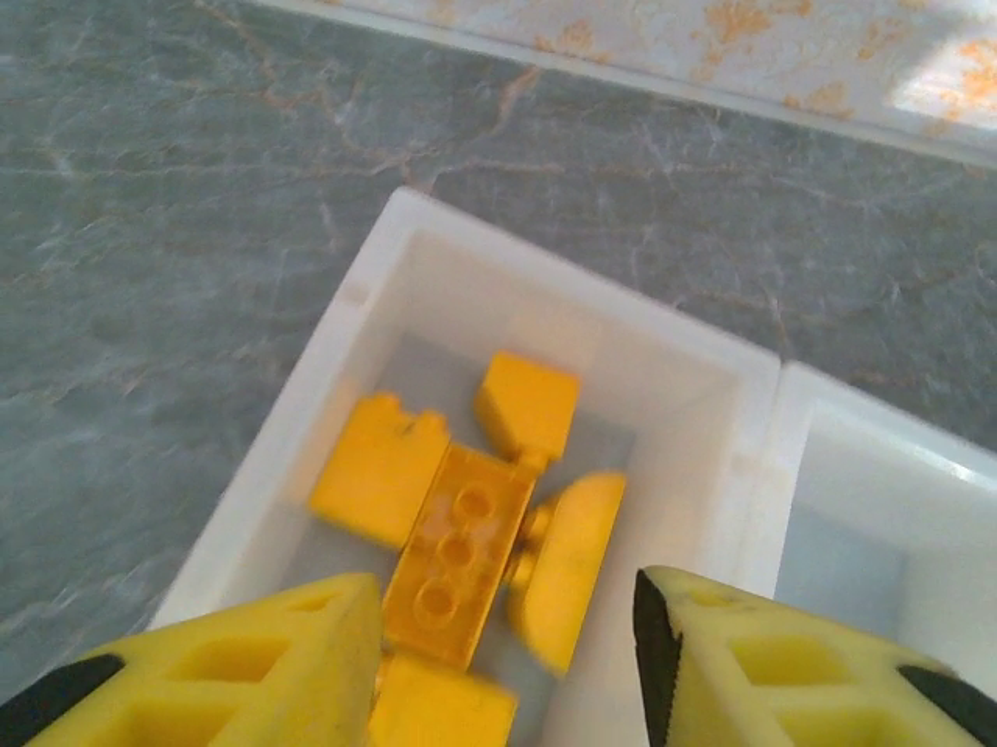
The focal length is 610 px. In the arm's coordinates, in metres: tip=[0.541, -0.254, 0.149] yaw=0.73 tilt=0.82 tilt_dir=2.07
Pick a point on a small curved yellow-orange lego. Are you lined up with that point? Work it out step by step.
Small curved yellow-orange lego: at (552, 576)
Going straight down, the gripper lands at: (428, 596)
Offset right in the picture ≈ 0.036 m
Offset up in the picture ≈ 0.006 m
Picture right, in the arm's axes = (cos(yaw), sin(yaw)) = (cos(0.73), sin(0.73)) = (0.745, 0.667)
Picture up, in the arm's axes = (-sin(yaw), cos(yaw)) = (-0.667, 0.745)
Move = offset right · picture right + offset up · picture up = 0.036 · (0.745, 0.667) + 0.006 · (-0.667, 0.745) = (0.023, 0.028) m
Goal = tip + move = (0.541, -0.254) + (0.023, 0.028) = (0.564, -0.226) m
Distance to move = √(0.023² + 0.028²) = 0.036 m
Lined up (within 0.02 m)? 0.036 ≥ 0.02, so no
